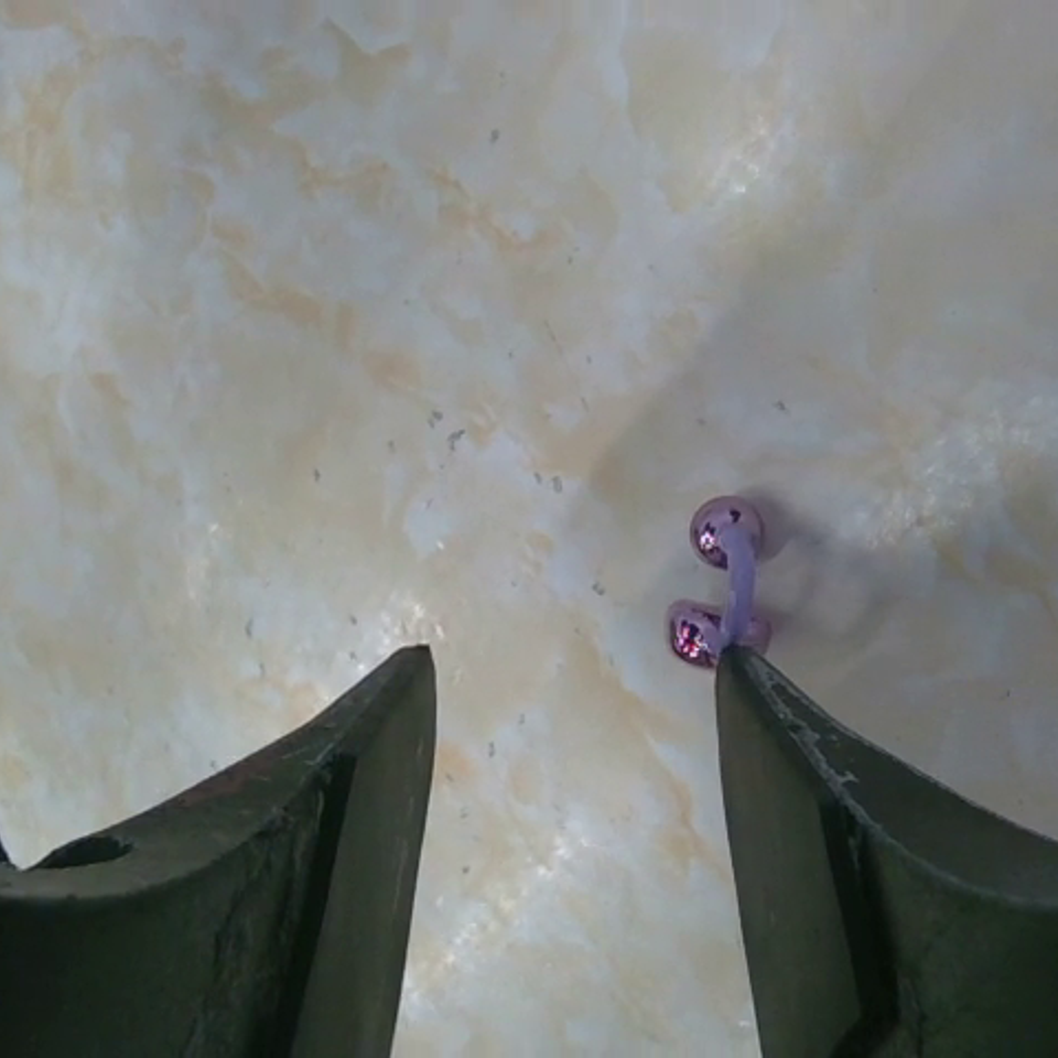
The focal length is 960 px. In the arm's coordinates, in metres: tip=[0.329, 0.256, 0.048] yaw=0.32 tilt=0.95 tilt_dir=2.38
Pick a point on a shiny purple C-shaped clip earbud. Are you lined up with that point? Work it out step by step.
Shiny purple C-shaped clip earbud: pixel (728, 527)
Where the gripper would land if it went straight down: (676, 636)
Offset right in the image ≈ 0.011 m
Offset up in the image ≈ 0.021 m
Image right, in the arm's axes = (cos(yaw), sin(yaw)) = (cos(0.32), sin(0.32)) = (0.949, 0.315)
Image up, in the arm's axes = (-sin(yaw), cos(yaw)) = (-0.315, 0.949)
Move = offset right * image right + offset up * image up = 0.011 * (0.949, 0.315) + 0.021 * (-0.315, 0.949) = (0.004, 0.023) m
New position = tip + move = (0.329, 0.256) + (0.004, 0.023) = (0.333, 0.279) m
Distance to move = sqrt(0.004^2 + 0.023^2) = 0.023 m
Lined up (within 0.02 m)? 0.023 >= 0.02, so no
